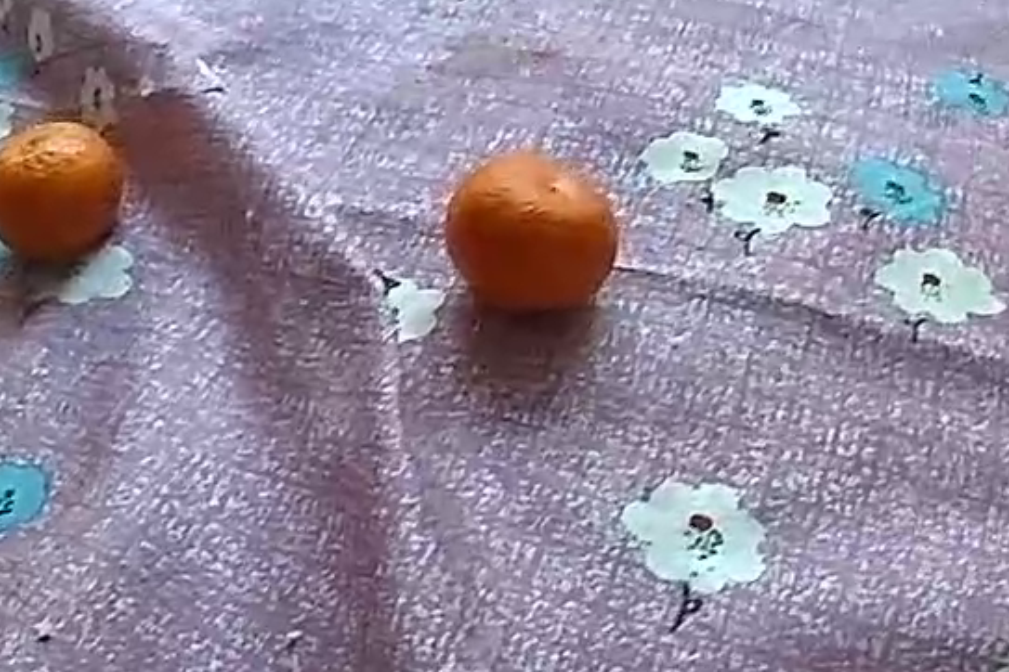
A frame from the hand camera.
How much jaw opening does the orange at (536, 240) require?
Somewhere near 34 mm.
